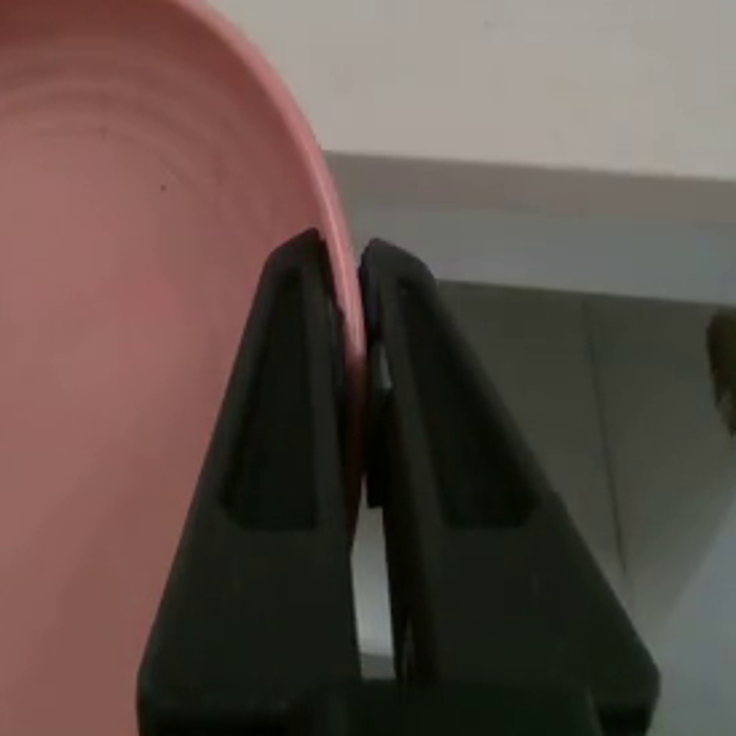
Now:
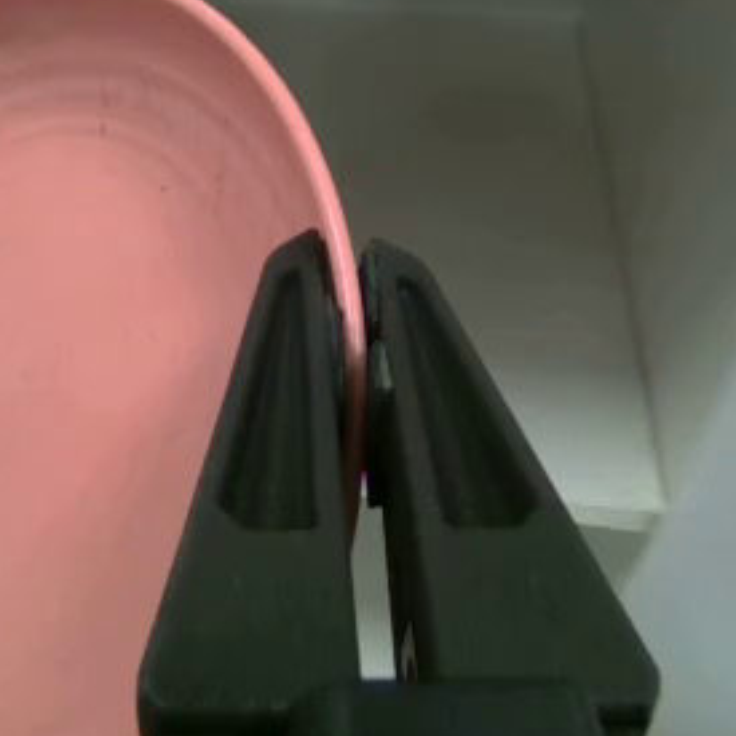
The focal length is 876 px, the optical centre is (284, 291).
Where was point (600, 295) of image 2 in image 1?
[585, 463]
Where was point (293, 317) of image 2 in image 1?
on the gripper
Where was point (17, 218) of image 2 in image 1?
hidden
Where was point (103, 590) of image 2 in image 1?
out of view
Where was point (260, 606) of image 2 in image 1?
on the gripper
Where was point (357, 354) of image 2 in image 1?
on the gripper
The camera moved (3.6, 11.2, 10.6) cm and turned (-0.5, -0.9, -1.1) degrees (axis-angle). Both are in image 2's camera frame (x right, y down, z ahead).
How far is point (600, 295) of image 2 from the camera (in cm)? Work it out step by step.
Same point in image 1: (585, 463)
Lens distortion: small
Corrected for the turn = (585, 463) rotated by (0.5, 0.9, 1.1) degrees = (597, 462)
Disparity in y = 462 - 295 = 167 px
Pixels from centre = 462 - 291 = 171 px
Depth = (focal length * move down - pixels from centre * move ahead) / disparity = (876 * 11.2 - 171 * 10.6) / 167 = (9811.2 - 1812.6) / 167 = 7998.6 / 167 = 47.9 cm
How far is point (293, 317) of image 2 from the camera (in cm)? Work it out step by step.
Same point in image 1: it moves with the camera, so can't triangulate
Estimated depth ≈ 9.9 cm
